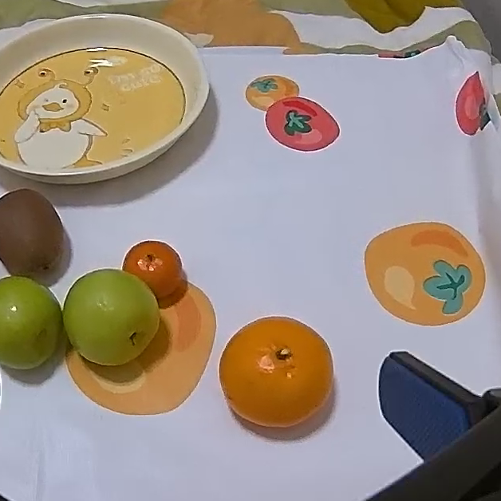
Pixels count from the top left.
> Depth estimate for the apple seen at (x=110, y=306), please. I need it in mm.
I'd estimate 320mm.
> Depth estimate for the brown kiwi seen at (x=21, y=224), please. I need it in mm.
I'd estimate 373mm.
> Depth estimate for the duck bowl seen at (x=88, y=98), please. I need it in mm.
I'd estimate 489mm.
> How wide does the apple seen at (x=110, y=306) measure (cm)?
About 5.4cm, judging by the image.
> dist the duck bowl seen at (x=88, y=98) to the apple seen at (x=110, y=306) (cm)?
Best guess: 22.7cm.
